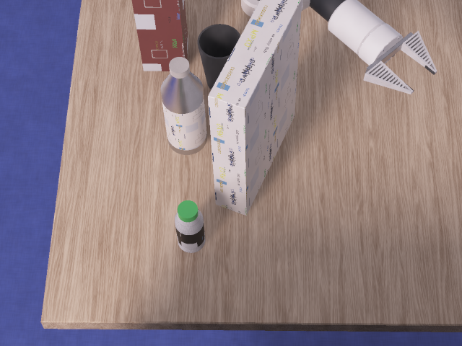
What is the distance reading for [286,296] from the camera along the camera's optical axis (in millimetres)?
1429

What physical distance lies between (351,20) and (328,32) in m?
0.293

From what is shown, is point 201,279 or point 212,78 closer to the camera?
point 201,279

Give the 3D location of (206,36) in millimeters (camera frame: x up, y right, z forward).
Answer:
(225, -40, 1566)

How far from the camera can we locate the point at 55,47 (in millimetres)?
2712

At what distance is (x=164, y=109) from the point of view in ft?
4.856

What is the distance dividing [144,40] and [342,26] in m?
0.354

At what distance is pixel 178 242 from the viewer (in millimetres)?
1465

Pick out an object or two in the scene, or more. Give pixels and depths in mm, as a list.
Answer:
- bottle (184, 109): 1447 mm

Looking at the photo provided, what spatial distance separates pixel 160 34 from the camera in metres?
1.560

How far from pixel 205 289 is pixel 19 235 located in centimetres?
109.1

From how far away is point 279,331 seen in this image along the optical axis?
2263 millimetres

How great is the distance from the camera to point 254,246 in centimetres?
147.3

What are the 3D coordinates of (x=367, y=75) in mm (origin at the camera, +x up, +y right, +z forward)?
(141, 197, 1370)

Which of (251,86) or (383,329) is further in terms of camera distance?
(383,329)

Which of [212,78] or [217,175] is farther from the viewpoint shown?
[212,78]

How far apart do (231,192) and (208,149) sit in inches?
5.30

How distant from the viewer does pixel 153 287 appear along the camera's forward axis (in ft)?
4.730
